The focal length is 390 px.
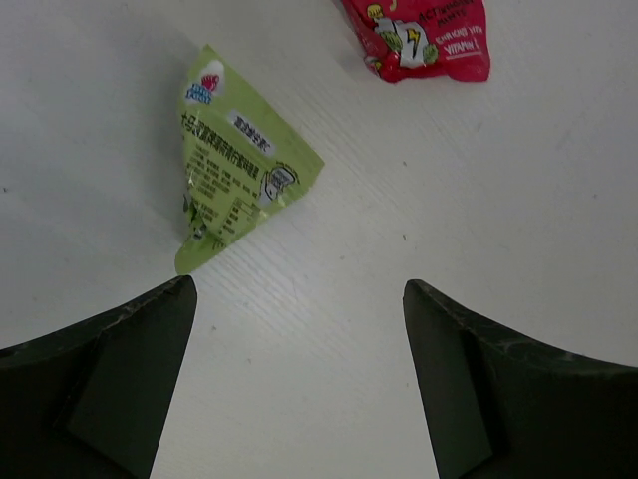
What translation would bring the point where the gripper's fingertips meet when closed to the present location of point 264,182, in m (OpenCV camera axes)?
(-0.019, -0.049, 0.056)

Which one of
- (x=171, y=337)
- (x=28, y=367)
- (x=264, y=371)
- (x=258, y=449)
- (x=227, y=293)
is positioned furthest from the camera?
(x=258, y=449)

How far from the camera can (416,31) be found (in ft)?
0.651

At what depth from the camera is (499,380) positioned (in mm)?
73

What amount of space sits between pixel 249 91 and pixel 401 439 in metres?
0.283

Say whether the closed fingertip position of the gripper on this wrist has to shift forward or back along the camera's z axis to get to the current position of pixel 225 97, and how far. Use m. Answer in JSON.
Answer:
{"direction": "forward", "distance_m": 0.029}

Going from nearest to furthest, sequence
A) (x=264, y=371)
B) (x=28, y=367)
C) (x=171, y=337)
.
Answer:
(x=28, y=367) < (x=171, y=337) < (x=264, y=371)

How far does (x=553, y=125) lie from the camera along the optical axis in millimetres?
251

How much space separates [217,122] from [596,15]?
236mm

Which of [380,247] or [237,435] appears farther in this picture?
[237,435]

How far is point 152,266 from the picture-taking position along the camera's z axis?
0.741 ft

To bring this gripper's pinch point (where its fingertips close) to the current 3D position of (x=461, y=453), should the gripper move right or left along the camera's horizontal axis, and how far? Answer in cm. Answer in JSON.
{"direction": "right", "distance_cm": 4.1}

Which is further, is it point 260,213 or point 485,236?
point 485,236

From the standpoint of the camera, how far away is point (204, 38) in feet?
0.636

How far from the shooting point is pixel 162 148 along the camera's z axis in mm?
206

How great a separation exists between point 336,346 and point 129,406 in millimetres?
186

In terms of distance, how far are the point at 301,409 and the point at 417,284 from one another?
188 millimetres

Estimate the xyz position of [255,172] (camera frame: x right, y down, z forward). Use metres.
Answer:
(-0.028, -0.036, 0.200)

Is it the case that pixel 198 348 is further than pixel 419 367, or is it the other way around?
pixel 198 348

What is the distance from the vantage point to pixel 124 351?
0.096m

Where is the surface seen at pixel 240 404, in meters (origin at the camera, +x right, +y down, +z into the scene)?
(-0.049, 0.112, 0.270)

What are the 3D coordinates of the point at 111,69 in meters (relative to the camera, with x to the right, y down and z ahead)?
(-0.098, -0.085, 0.190)

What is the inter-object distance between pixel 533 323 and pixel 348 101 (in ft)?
0.743

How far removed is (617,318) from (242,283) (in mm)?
311

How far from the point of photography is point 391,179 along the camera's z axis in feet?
0.787

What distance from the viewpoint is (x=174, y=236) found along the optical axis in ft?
0.731

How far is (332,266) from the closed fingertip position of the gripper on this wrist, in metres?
0.103
